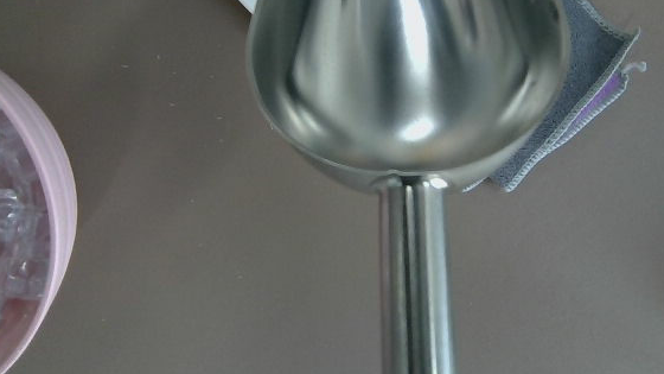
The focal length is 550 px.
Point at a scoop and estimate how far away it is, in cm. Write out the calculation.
Location: (408, 40)
Edges: (251, 80), (506, 159)
Size in pixels = √((506 - 251)² + (159 - 80)²) = 267 px
True size ≈ 6.1 cm
Distance = focal length × true size / size in pixels = 550 × 6.1 / 267 = 12.6 cm
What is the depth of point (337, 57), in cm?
12.1
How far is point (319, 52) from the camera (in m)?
0.123
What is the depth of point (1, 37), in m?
0.326
